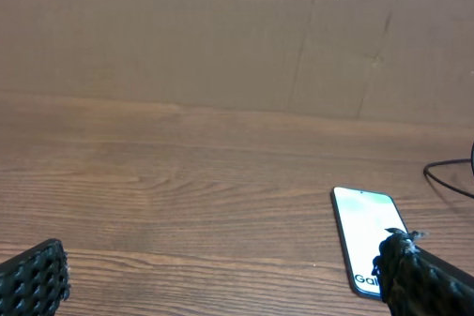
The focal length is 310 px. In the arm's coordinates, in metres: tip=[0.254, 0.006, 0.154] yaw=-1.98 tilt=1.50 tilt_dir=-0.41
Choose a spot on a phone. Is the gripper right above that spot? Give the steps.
Phone: pixel (366, 212)
Spot straight below the gripper: below the image
Offset right in the image ≈ 0.199 m
Offset up in the image ≈ 0.212 m
Image right, in the arm's axes = (cos(yaw), sin(yaw)) = (cos(-1.98), sin(-1.98)) = (-0.398, -0.917)
Image up, in the arm's axes = (-sin(yaw), cos(yaw)) = (0.917, -0.398)
Move = offset right × image right + offset up × image up = 0.199 × (-0.398, -0.917) + 0.212 × (0.917, -0.398) = (0.115, -0.267) m
Goal = tip + move = (0.254, 0.006) + (0.115, -0.267) = (0.369, -0.261) m
Distance to move = √(0.115² + (-0.267)²) = 0.291 m
Lined up (within 0.02 m)? 0.291 ≥ 0.02, so no
